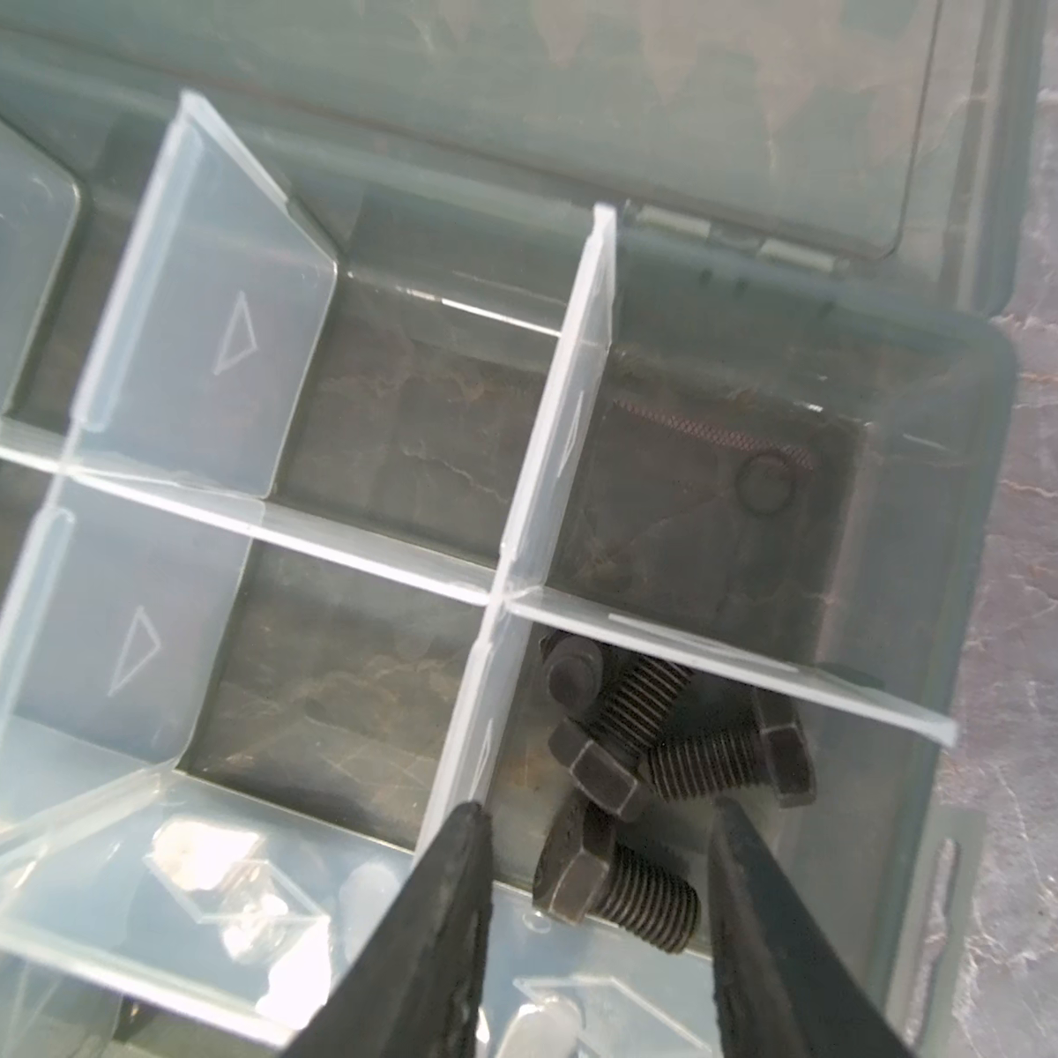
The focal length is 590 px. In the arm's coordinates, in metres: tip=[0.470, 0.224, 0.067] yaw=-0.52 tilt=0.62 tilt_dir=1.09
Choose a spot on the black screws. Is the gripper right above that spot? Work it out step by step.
Black screws: at (683, 761)
Going straight down, the gripper lands at: (595, 796)
Error right in the image ≈ 0.019 m
Error up in the image ≈ 0.005 m
Image right, in the arm's axes = (cos(yaw), sin(yaw)) = (cos(-0.52), sin(-0.52)) = (0.868, -0.497)
Image up, in the arm's axes = (-sin(yaw), cos(yaw)) = (0.497, 0.868)
Move = error right × image right + error up × image up = 0.019 × (0.868, -0.497) + 0.005 × (0.497, 0.868) = (0.019, -0.005) m
New position = tip + move = (0.470, 0.224) + (0.019, -0.005) = (0.489, 0.219) m
Length of the move = √(0.019² + (-0.005)²) = 0.01965 m
Lined up (within 0.02 m)? 0.01965 < 0.02, so yes
